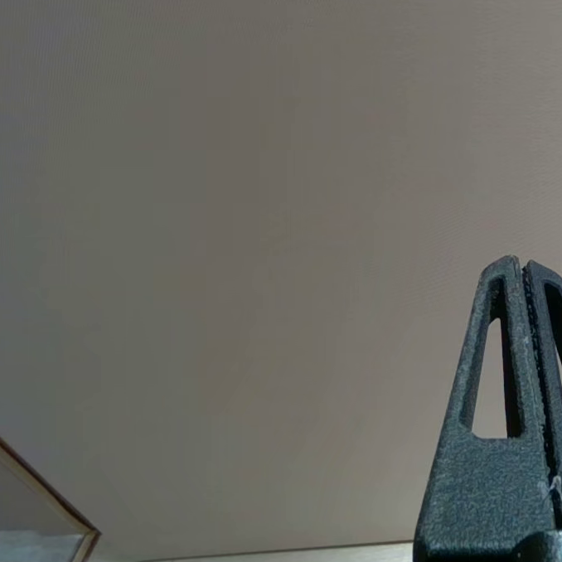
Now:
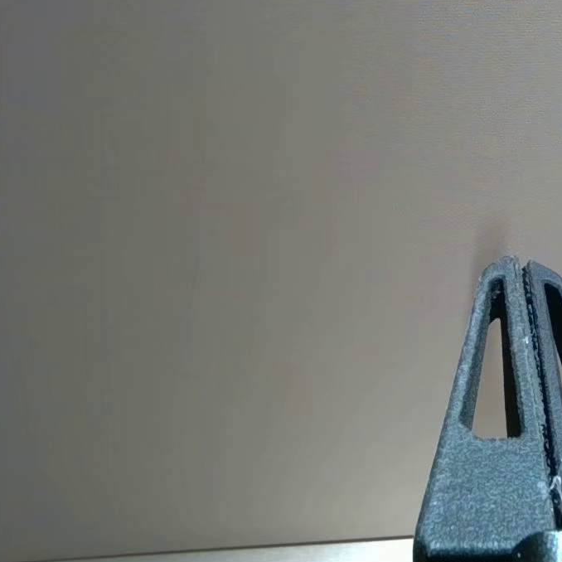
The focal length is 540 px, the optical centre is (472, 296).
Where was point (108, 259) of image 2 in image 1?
[301, 255]
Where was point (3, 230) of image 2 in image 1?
[206, 227]
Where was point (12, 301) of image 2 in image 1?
[197, 299]
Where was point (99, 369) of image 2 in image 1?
[265, 366]
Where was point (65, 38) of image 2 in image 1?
[313, 32]
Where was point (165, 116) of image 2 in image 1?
[393, 109]
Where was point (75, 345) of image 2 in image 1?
[247, 343]
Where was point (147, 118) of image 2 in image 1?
[374, 112]
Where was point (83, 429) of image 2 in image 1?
[235, 427]
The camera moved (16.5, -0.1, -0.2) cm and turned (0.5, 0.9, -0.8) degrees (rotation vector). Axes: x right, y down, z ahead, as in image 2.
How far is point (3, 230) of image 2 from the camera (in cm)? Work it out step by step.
In image 1: (206, 227)
Lens distortion: too large to triangulate
Depth ~ 44.8 cm
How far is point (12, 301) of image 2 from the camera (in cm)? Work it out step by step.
In image 1: (197, 299)
Lens distortion: too large to triangulate
Depth ~ 49.6 cm
